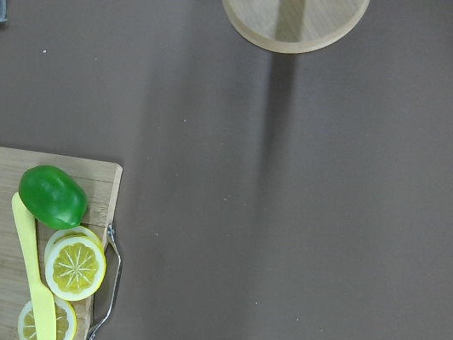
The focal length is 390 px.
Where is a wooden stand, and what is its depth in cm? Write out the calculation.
Location: (281, 25)
Edge pixels: (234, 26), (353, 26)
Span in pixels = 353 − 234 = 119 px
Actual span ≈ 11.7 cm
Depth = focal length × actual span ÷ span in pixels = 390 × 11.7 ÷ 119 = 38.3 cm
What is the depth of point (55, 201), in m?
0.347
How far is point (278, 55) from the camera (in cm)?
40.1
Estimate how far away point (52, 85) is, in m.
0.433
